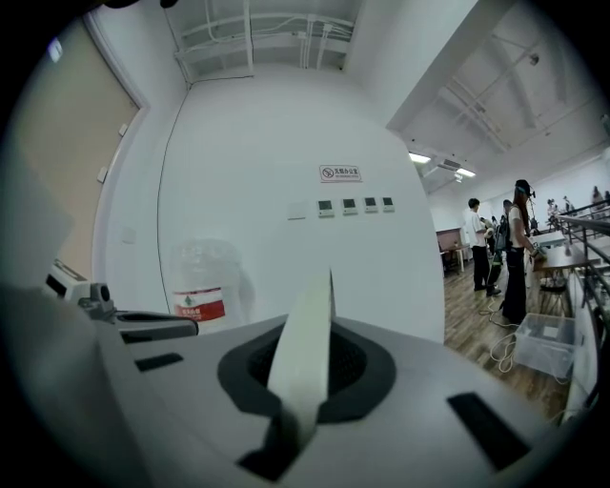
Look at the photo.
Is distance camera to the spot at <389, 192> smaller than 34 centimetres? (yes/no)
no
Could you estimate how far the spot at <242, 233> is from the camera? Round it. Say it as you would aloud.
sixty-five centimetres
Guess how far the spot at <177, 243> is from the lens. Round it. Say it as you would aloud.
fifty-nine centimetres
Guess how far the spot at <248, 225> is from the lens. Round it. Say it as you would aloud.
sixty-six centimetres
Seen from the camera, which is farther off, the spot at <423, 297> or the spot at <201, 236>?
the spot at <423, 297>
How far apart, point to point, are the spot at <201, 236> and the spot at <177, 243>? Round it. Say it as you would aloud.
fifteen centimetres
